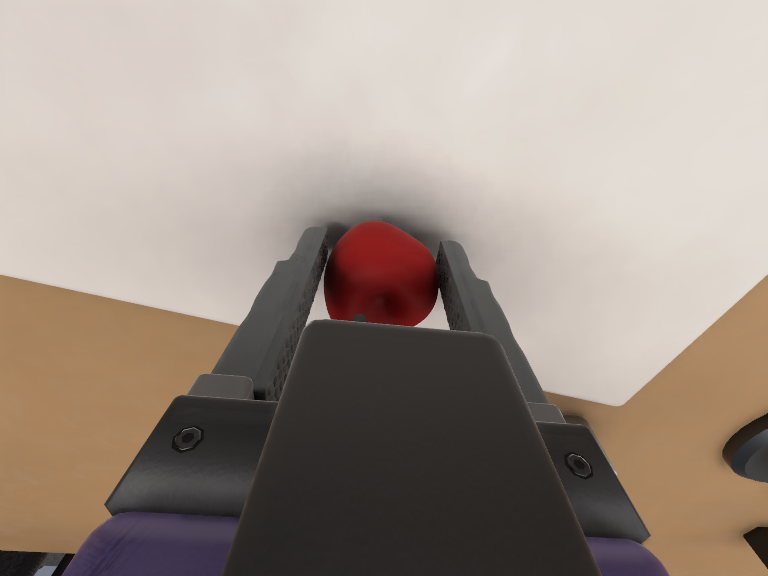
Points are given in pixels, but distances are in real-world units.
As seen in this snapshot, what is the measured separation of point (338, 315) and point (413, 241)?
0.154ft

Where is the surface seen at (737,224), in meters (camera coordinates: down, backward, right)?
(-0.034, -0.175, 0.188)

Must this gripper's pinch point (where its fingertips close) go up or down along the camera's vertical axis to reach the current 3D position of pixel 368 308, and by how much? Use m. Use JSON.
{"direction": "down", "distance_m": 0.029}

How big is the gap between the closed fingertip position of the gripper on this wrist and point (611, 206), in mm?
120

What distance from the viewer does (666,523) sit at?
1.367 feet

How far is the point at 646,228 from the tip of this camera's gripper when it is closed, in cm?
14.2

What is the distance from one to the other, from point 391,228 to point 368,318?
0.136 feet

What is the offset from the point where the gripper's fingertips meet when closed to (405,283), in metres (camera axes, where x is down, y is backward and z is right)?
(0.018, 0.031, 0.009)

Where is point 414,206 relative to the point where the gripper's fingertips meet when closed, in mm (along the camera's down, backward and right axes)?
(-22, -3, 16)

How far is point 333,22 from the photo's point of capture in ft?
0.423

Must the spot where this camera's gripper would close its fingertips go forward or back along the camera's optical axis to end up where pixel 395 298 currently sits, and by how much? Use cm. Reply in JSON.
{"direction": "back", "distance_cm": 2.4}

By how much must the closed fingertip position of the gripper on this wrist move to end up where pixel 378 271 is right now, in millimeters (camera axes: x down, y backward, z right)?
(13, 35, -2)

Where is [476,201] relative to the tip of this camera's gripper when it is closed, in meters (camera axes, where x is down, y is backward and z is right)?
(-0.024, -0.001, 0.048)

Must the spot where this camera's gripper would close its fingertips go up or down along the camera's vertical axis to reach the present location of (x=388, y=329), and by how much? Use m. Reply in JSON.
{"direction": "down", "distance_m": 0.026}

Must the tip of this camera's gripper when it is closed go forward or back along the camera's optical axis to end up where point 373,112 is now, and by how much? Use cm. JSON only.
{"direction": "back", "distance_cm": 2.1}

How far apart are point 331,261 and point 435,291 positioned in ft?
0.157

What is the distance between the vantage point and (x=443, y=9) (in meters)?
0.127

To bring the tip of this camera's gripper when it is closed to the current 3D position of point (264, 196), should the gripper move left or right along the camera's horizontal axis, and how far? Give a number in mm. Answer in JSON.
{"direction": "left", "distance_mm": 60}

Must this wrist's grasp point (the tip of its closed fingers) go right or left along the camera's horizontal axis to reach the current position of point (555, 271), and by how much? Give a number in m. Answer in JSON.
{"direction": "right", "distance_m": 0.100}

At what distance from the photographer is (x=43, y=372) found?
266 millimetres
